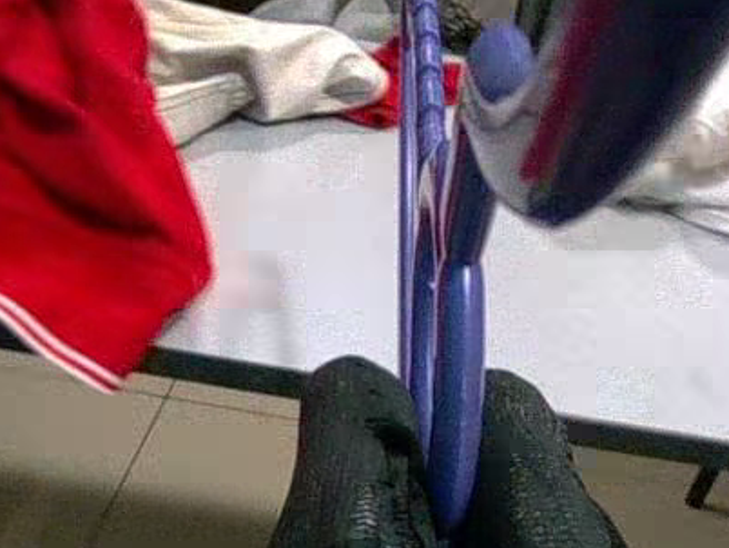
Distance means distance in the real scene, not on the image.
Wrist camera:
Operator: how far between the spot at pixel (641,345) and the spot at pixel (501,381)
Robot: 29.9 cm
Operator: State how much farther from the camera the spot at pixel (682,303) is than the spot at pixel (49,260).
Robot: 9.3 cm
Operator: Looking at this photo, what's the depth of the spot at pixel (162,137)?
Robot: 35.0 cm
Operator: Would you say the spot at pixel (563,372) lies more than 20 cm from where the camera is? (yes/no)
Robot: Yes
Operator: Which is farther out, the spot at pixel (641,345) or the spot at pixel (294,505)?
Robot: The spot at pixel (641,345)
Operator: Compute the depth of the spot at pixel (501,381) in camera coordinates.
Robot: 8.2 cm
